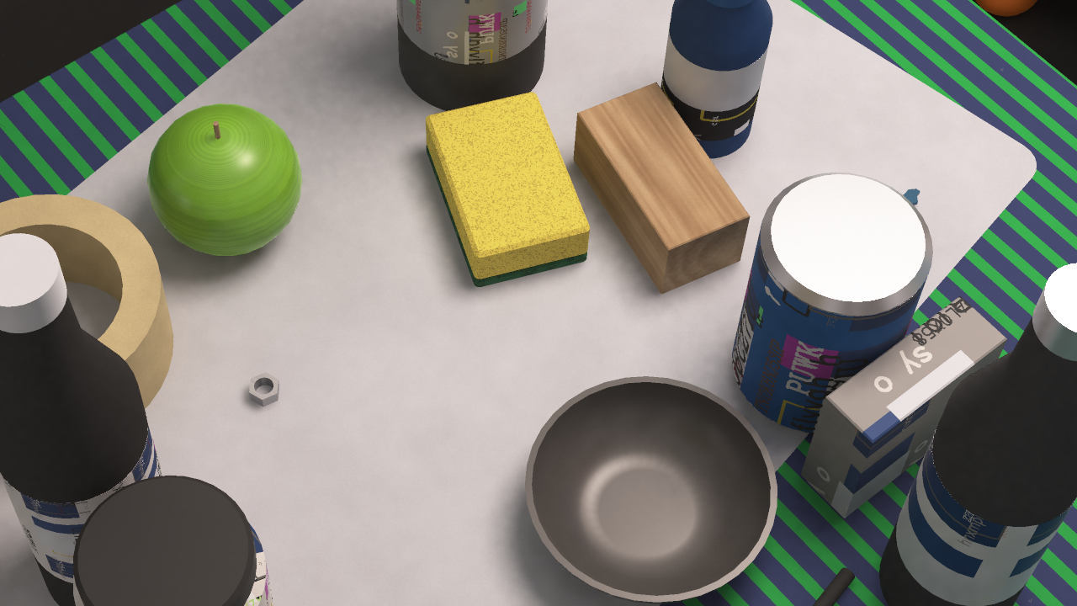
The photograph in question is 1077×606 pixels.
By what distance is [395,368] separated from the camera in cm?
92.0

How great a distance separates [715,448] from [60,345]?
32.2cm

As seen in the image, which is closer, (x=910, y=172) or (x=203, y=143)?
(x=203, y=143)

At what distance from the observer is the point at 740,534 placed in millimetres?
865

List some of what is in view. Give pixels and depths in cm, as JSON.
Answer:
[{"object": "box", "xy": [895, 406], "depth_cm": 83.5}, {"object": "bowl", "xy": [650, 490], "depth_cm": 88.5}]

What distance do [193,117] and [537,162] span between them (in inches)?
6.53

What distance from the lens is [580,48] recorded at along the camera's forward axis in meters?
1.029

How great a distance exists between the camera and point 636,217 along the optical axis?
937mm

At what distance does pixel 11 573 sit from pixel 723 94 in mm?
398

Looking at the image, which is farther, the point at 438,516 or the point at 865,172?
the point at 865,172

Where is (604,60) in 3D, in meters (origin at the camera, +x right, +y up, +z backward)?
(0.035, 0.127, -1.025)

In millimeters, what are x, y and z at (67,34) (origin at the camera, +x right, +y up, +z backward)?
(-316, 180, -1316)

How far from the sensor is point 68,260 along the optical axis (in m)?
0.923

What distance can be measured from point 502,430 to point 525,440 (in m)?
0.012

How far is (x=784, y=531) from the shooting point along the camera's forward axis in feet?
2.892

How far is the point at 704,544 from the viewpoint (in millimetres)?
871

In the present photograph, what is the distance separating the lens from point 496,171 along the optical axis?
94.8 centimetres
